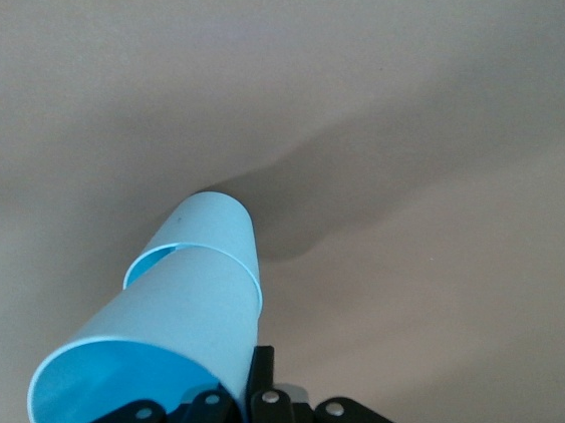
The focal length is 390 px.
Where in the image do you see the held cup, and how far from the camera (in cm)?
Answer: (180, 331), 12.3 cm
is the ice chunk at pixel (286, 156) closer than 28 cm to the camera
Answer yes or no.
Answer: I can't answer that: there isn't an ice chunk in the photo.
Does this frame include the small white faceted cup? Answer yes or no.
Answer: No.
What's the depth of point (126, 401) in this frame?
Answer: Around 16.4 cm.
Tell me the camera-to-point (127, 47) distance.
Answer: Around 22.3 cm.
